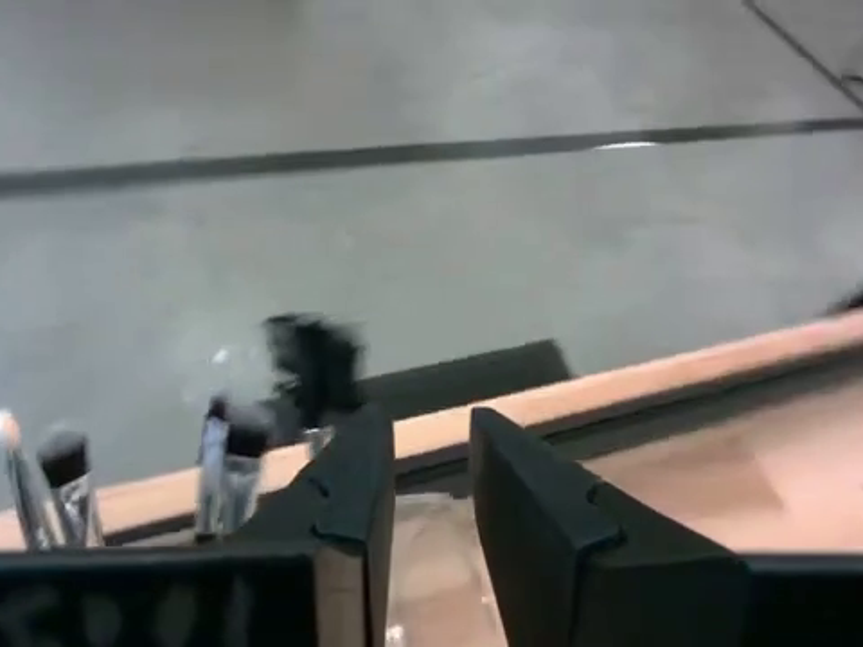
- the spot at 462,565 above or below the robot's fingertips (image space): Below.
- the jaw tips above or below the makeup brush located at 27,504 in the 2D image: Above.
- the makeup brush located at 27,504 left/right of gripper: Left.
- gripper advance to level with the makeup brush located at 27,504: 0.9 centimeters.
